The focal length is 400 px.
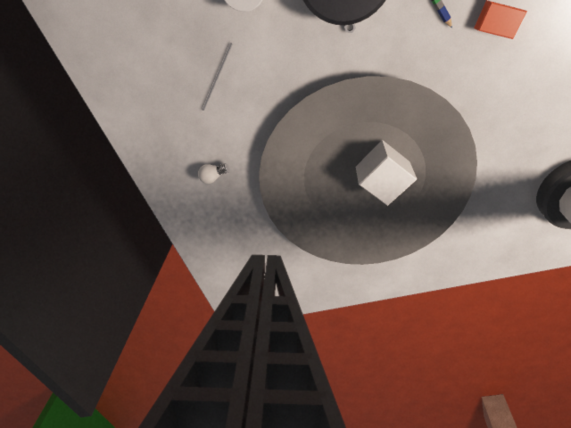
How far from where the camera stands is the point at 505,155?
1.487ft

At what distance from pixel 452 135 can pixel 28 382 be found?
249.8cm

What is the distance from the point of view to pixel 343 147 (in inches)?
17.94

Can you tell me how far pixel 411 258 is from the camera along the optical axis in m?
0.546

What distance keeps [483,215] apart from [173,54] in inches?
16.05

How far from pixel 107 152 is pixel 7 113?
0.706 ft

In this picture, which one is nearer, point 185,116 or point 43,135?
point 185,116

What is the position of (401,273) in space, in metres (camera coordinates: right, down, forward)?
(0.162, 0.083, 0.562)

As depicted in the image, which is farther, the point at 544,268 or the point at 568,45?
the point at 544,268

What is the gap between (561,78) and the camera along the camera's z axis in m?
0.403

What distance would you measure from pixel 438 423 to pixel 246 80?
88.75 inches

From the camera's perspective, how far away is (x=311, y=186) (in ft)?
1.599

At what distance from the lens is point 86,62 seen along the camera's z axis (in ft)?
1.391

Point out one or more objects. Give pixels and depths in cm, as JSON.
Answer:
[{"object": "block", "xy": [500, 20], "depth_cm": 36.5}, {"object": "plate", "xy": [332, 152], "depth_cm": 46.0}, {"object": "bulb", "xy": [211, 172], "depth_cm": 46.8}, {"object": "cube", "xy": [384, 173], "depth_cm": 42.3}]

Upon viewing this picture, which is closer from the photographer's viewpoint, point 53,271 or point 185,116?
point 185,116

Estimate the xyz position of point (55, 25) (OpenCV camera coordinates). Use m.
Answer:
(-0.232, -0.191, 0.405)

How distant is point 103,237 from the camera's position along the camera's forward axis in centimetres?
73.1

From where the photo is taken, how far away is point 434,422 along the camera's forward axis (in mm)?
2103
